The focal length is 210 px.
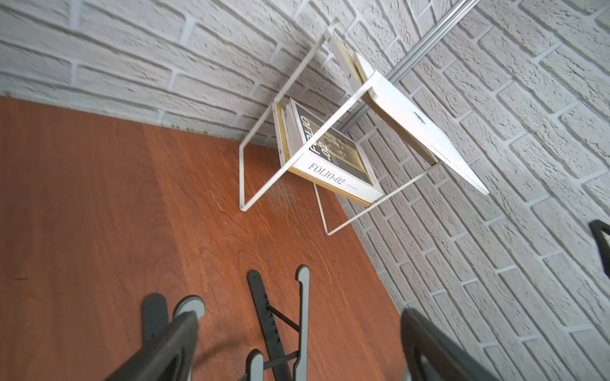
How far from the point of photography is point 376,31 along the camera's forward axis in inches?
21.49

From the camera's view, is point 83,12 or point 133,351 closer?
point 133,351

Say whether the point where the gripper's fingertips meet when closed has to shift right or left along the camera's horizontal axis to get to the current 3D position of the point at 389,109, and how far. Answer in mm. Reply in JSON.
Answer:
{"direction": "right", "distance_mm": 119}

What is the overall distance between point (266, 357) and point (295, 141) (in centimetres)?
35.7

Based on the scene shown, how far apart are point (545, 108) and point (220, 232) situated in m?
0.804

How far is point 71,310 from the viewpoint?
24.7cm

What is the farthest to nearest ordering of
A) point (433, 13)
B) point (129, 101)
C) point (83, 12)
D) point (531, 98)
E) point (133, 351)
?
point (433, 13) > point (531, 98) > point (129, 101) > point (83, 12) > point (133, 351)

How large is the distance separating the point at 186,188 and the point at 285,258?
9.97 inches

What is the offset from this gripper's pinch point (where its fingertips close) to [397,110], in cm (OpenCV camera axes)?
(13.4, -16.1, 19.8)

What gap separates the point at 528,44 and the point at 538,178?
1.022 feet

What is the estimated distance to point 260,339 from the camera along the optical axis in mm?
367

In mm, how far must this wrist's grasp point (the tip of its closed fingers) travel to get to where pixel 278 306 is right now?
362

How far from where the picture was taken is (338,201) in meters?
0.820

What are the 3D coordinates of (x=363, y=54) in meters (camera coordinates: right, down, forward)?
(0.175, -0.368, 0.590)

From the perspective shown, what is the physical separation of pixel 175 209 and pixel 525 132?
0.833 meters

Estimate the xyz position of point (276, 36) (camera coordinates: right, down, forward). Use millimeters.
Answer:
(-49, -311, 443)

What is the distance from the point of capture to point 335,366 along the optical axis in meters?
0.436

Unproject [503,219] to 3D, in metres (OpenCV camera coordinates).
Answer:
(0.543, 0.058, 0.571)

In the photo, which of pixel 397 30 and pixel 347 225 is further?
pixel 347 225

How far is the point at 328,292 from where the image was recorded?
1.745 ft

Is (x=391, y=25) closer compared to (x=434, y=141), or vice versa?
(x=434, y=141)

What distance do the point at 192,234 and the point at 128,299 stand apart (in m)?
0.123

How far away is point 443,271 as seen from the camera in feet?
2.171

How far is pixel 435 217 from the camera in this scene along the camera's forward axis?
671 millimetres

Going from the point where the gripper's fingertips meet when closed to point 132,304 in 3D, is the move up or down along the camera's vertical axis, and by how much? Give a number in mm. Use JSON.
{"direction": "down", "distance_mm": 84}

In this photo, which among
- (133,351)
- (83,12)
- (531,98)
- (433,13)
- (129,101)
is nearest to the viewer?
(133,351)

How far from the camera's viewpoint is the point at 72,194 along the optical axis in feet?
0.993
